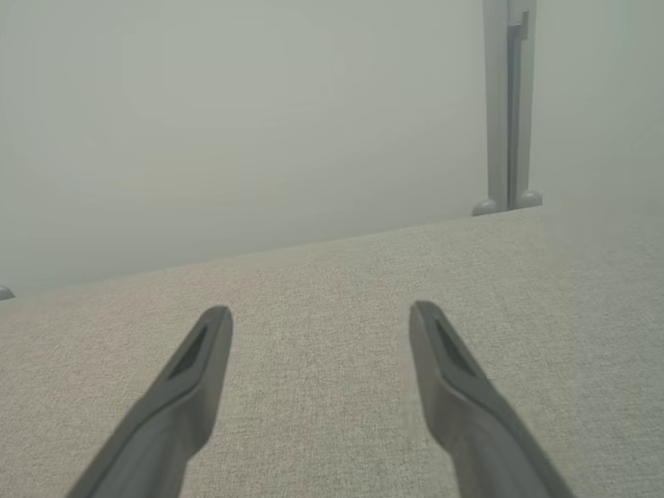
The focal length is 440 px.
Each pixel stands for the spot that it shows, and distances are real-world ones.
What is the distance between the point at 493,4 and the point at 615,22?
6.65 inches

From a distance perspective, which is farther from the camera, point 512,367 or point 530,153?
point 530,153

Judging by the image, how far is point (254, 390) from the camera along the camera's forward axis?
0.282 metres

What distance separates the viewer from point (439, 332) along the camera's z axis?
0.324 ft

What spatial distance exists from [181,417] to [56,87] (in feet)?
2.385

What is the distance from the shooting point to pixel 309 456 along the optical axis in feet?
0.763

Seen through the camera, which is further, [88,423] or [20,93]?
[20,93]

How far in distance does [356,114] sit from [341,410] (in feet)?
1.674

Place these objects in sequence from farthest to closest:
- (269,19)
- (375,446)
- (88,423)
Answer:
(269,19)
(88,423)
(375,446)

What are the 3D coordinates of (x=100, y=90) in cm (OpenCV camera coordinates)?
(-33.9, -23.3, 64.7)

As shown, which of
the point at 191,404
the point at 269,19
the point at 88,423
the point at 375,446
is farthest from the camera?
the point at 269,19

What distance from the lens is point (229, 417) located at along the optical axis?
0.267m

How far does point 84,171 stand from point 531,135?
702 millimetres

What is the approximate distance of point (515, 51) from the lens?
2.089 ft

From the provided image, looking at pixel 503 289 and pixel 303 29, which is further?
pixel 303 29

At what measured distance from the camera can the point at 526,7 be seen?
611mm

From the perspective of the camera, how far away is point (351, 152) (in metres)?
0.698

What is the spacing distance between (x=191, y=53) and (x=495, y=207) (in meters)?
0.519

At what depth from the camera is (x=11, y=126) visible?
0.666 meters

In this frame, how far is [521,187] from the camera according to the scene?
2.378ft

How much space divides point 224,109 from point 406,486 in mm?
593

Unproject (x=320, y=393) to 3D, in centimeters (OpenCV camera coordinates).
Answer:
(-0.7, 9.0, 27.0)

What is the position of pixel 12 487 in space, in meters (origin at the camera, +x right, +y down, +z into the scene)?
(-0.207, 0.155, 0.265)
